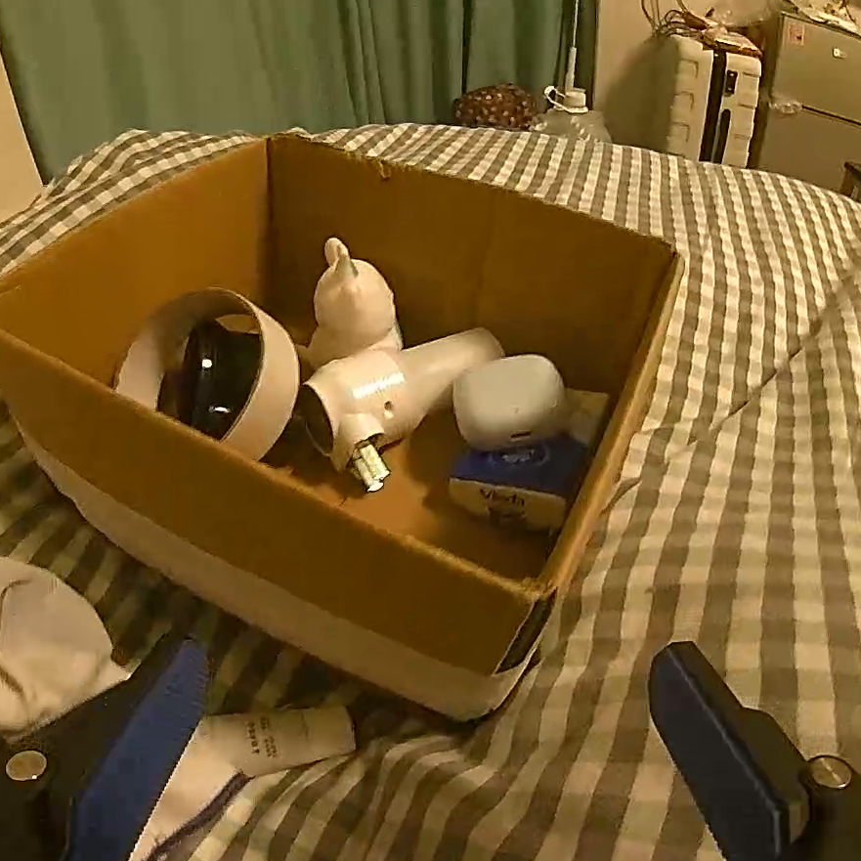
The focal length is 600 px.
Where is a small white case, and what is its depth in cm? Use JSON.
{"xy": [509, 400], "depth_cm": 24.3}
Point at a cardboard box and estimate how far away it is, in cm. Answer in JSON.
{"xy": [401, 589], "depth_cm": 13.1}
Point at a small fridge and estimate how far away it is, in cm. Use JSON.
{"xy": [824, 78], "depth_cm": 121.4}
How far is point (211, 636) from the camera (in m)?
0.217
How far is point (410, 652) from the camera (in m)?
0.152
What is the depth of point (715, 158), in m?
1.505
